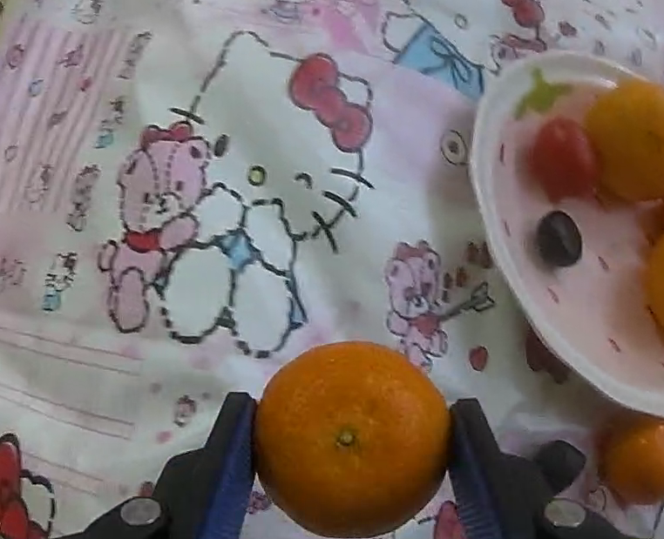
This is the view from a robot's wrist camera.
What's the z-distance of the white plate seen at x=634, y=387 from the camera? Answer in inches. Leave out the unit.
7.9

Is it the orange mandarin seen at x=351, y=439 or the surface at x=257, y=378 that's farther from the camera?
surface at x=257, y=378

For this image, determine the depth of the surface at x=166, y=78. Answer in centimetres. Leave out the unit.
21.1

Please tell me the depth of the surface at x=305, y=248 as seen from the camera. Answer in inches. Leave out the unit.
8.1

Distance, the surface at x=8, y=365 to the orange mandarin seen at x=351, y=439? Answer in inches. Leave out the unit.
6.3

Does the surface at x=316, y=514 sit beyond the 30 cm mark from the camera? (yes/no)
no

